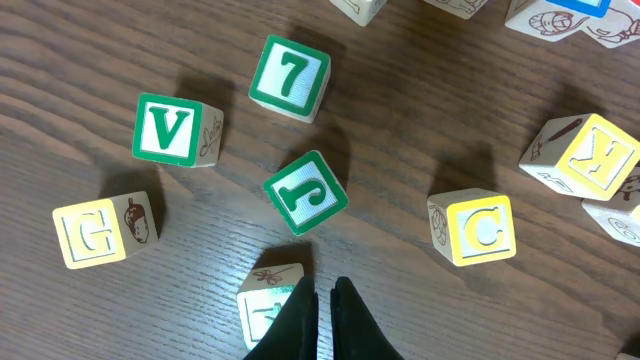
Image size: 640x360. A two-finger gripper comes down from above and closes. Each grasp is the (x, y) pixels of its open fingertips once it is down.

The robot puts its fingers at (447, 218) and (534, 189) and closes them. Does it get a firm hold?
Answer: No

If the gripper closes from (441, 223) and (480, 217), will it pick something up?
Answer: No

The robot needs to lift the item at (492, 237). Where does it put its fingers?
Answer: [[422, 157], [498, 280]]

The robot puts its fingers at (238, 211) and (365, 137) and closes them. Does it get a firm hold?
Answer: Yes

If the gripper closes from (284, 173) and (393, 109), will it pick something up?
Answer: No

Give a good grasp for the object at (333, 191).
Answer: [[267, 214], [351, 161]]

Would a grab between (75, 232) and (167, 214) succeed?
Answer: Yes

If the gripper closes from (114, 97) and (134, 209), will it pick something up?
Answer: No

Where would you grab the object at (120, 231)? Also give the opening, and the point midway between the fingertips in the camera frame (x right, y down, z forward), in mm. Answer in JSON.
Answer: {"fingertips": [[95, 156], [145, 290]], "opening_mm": 77, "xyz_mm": [-110, 24, 175]}

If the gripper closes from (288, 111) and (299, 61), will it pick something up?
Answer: No

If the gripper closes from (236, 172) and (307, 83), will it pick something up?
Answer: No

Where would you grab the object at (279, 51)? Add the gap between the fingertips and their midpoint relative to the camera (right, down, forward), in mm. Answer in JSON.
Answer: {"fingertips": [[246, 69], [343, 104]], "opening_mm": 53, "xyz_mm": [-14, -48, 168]}

